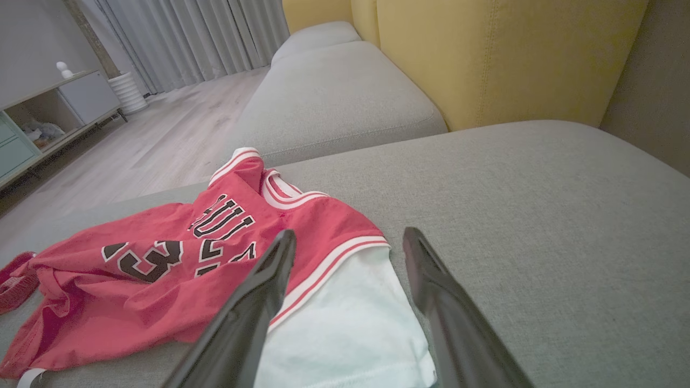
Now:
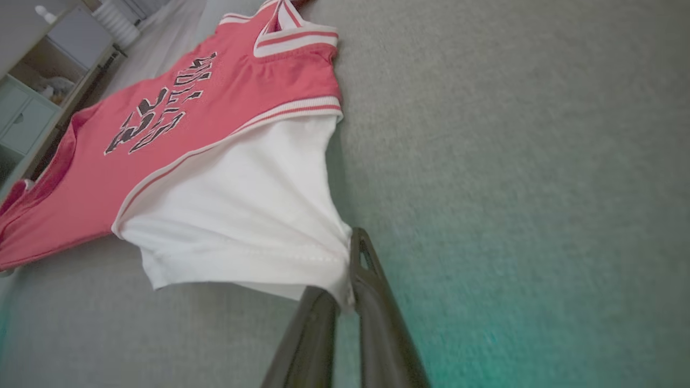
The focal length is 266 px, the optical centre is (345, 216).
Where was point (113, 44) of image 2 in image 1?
[117, 108]
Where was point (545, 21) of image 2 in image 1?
[504, 250]
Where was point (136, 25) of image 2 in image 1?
[144, 97]
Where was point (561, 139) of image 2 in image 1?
[517, 338]
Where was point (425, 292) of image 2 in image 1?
out of view
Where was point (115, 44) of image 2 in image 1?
[119, 109]
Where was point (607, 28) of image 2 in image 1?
[539, 264]
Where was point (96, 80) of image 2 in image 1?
[87, 134]
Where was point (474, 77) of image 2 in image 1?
[463, 279]
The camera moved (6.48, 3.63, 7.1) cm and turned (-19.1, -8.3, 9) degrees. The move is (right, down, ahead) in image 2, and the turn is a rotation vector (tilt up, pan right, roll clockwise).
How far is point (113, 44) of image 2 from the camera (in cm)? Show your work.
Same point in image 1: (117, 108)
Lens distortion: too large to triangulate
Estimated depth ≈ 228.6 cm
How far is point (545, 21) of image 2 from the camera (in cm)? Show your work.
Same point in image 1: (504, 250)
Lens distortion: too large to triangulate
Estimated depth ≈ 13.9 cm
